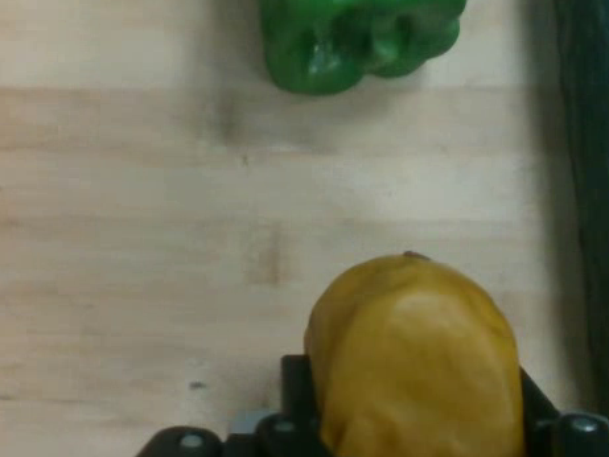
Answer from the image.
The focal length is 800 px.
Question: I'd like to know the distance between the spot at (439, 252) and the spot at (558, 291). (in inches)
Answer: around 1.6 in

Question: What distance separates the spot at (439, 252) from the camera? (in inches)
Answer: around 10.9 in

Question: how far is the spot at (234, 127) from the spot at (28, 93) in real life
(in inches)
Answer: around 3.1 in

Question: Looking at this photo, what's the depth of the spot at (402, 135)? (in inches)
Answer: around 11.3 in

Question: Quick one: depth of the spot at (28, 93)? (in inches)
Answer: around 11.6 in

